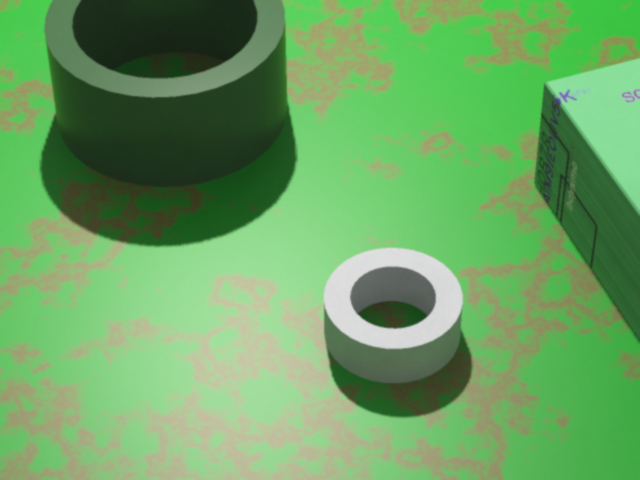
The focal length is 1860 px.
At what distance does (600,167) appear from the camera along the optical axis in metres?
0.692

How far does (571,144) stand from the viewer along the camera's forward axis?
2.339 ft

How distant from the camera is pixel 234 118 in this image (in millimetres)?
748

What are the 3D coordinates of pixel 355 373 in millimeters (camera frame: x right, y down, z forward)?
(13, 49, 688)

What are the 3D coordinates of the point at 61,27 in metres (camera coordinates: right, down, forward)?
(-0.105, -0.087, 0.759)

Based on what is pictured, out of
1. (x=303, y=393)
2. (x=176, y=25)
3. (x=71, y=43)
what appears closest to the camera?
(x=303, y=393)

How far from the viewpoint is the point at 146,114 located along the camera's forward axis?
735mm

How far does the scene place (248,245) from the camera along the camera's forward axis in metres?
0.737

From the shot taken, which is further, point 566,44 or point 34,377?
point 566,44

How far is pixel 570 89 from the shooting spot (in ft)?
2.358

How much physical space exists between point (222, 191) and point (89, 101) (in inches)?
2.58

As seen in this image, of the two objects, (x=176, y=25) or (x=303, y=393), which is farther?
(x=176, y=25)

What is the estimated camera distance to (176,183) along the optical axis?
0.761m

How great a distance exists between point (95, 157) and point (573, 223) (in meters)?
0.196

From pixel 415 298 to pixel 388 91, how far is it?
128 mm

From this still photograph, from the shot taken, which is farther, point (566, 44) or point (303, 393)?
point (566, 44)

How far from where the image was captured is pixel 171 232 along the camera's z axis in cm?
74.3

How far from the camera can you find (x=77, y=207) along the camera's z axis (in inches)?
29.66

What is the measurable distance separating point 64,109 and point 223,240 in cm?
8.8

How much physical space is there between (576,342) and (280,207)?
135 millimetres

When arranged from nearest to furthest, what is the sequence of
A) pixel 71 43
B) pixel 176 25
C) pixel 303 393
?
pixel 303 393
pixel 71 43
pixel 176 25

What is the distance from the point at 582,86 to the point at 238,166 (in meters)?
0.146

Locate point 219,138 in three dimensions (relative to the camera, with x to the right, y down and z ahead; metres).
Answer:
(-0.041, -0.041, 0.750)
